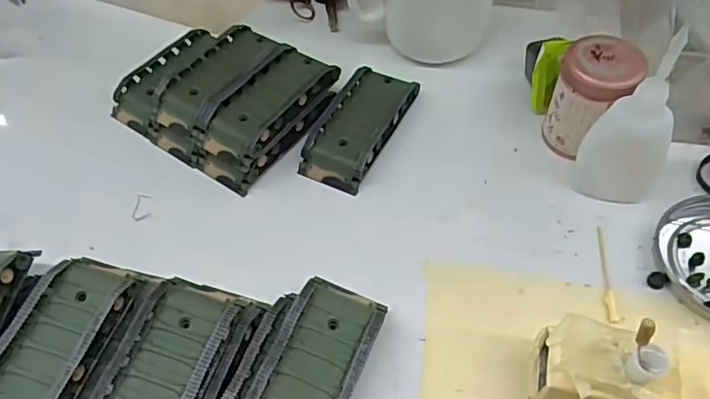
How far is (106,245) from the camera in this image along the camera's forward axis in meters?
0.626

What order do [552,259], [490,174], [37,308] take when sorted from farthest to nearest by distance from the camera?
[490,174] > [552,259] > [37,308]

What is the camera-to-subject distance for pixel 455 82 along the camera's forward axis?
399mm

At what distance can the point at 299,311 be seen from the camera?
28.0cm

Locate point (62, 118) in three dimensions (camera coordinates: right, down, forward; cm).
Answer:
(-28.5, -7.9, 55.4)

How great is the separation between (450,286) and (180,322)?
0.478 ft

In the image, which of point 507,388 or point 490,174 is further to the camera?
point 490,174

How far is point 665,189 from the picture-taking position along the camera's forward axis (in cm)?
34.1

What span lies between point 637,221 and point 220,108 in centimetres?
26.2

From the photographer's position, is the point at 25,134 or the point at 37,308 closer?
the point at 37,308

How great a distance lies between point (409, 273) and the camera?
1.077 ft

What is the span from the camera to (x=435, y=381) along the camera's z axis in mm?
287

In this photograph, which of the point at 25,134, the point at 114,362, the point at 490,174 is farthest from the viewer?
the point at 25,134

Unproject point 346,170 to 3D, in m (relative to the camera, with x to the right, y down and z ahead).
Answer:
(-0.006, -0.018, 0.357)

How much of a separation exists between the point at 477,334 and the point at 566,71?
0.519 feet

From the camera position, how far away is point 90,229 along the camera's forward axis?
60.3 cm

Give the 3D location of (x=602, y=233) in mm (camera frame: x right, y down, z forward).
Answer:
(144, 20, 330)

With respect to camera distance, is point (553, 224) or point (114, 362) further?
point (553, 224)

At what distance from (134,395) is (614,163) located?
0.276 metres

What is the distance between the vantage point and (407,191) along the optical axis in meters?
0.360

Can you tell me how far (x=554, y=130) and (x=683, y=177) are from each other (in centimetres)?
8.1

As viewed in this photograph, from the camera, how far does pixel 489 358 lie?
11.46 inches

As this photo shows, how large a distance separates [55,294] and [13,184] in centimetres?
29.6
